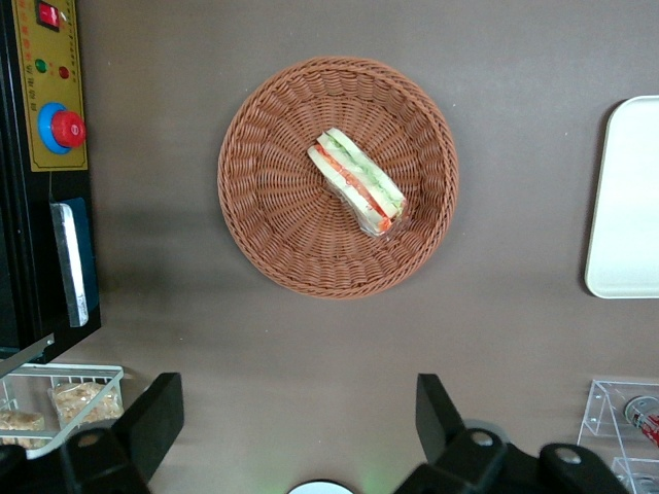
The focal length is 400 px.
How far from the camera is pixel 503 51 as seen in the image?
48.8 centimetres

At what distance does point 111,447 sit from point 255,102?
437 millimetres

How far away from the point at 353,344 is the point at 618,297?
1.247ft

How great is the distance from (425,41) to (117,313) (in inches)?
22.83

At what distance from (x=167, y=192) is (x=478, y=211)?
0.43 m

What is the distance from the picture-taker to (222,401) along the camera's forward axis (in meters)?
0.64

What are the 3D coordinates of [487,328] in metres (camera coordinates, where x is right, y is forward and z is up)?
(0.228, 0.586, -0.112)

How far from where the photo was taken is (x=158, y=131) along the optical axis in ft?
1.75

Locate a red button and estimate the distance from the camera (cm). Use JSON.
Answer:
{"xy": [63, 127], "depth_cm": 46.0}

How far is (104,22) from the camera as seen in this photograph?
50.1 centimetres

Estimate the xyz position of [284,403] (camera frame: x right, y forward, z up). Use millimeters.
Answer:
(-76, 638, -242)

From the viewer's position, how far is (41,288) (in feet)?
1.51

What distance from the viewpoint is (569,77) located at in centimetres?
49.1

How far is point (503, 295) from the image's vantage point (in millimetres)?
571

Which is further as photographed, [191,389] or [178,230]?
[191,389]

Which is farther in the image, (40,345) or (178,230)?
(178,230)

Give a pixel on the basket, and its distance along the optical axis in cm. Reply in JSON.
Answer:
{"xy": [268, 206], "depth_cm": 54.0}

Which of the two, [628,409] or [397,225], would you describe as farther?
[628,409]

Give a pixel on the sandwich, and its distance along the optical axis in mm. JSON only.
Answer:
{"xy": [358, 196], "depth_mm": 438}

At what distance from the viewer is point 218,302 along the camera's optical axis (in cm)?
59.6
